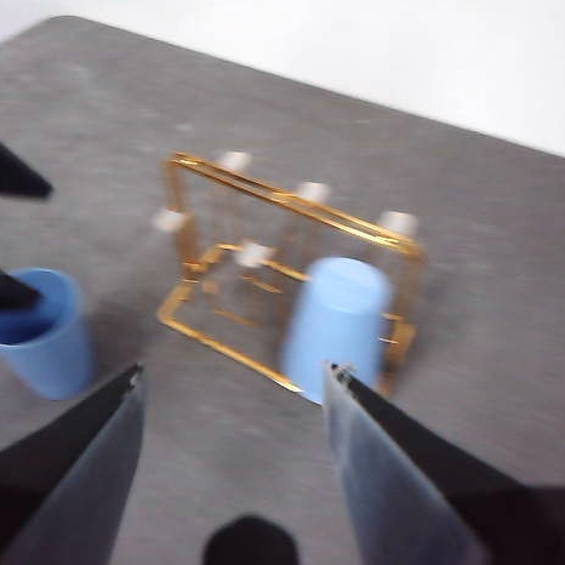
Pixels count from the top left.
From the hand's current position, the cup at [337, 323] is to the right.
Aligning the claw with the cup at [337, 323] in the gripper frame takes 68 millimetres right and 107 millimetres down.
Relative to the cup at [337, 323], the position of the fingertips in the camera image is lower.
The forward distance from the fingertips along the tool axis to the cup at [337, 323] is 255 millimetres.
